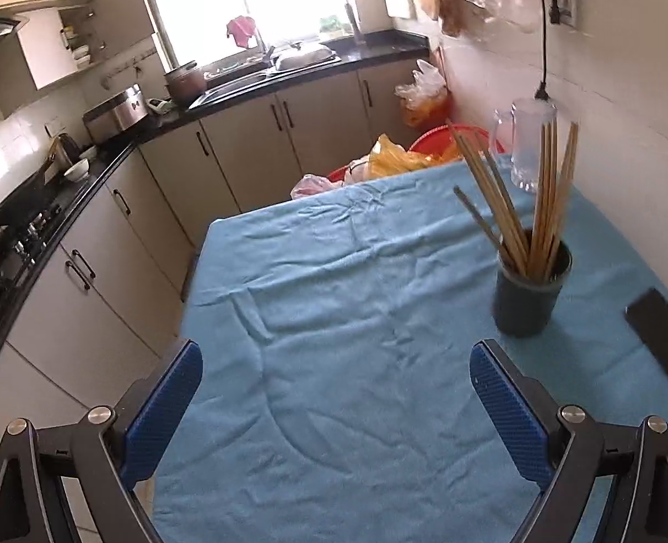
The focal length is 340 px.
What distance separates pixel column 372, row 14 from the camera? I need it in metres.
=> 1.446 metres.
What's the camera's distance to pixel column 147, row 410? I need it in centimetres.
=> 7.7 centimetres.
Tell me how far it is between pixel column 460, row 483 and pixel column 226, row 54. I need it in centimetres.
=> 215.4 centimetres.
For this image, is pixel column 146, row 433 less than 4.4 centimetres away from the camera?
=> No.
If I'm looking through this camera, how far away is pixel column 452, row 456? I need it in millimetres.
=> 277 millimetres.
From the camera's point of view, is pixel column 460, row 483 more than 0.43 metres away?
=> No.
